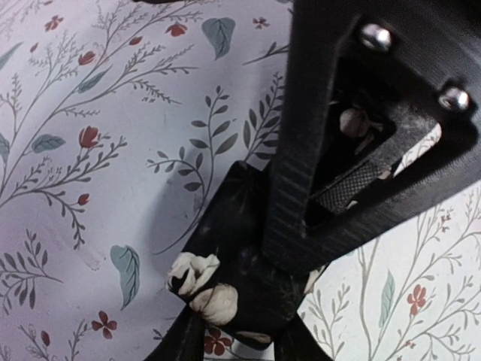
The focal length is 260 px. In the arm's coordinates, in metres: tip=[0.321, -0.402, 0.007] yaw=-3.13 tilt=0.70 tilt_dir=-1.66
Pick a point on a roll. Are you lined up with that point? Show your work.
Roll: pixel (234, 279)
Where the gripper would land, going straight down: (239, 306)
Offset right in the image ≈ -0.003 m
Offset up in the image ≈ 0.014 m
Image right, in the arm's axes = (cos(yaw), sin(yaw)) = (cos(-3.13), sin(-3.13)) = (-1.000, -0.012)
Image up, in the arm's axes = (-sin(yaw), cos(yaw)) = (0.012, -1.000)
Move = offset right * image right + offset up * image up = -0.003 * (-1.000, -0.012) + 0.014 * (0.012, -1.000) = (0.003, -0.014) m
Target = tip + move = (0.321, -0.402) + (0.003, -0.014) = (0.324, -0.416) m
Length of the move = sqrt(0.003^2 + (-0.014)^2) = 0.014 m
Lined up (within 0.02 m)? 0.014 < 0.02, so yes
